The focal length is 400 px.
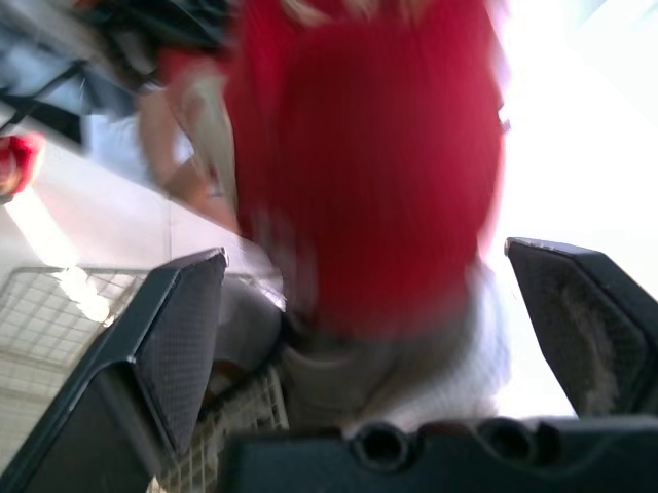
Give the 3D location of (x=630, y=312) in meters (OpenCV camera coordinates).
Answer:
(0.049, 0.011, 0.062)

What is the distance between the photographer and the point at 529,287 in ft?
0.30

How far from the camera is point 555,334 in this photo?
0.263 feet

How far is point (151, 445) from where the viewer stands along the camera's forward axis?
0.222 ft

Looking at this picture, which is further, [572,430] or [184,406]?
[184,406]

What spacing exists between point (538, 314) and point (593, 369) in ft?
0.07

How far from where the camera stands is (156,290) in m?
0.07

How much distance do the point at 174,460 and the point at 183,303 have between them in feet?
0.09

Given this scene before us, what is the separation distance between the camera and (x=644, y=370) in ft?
0.19

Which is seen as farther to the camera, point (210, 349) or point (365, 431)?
point (210, 349)

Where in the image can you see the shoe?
(370, 175)

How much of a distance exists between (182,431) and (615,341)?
7.7 centimetres

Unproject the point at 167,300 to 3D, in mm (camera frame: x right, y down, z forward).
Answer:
(-28, 10, 70)

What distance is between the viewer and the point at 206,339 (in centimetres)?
8.6

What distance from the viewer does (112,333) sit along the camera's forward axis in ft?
0.21

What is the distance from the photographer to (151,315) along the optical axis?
0.07 metres
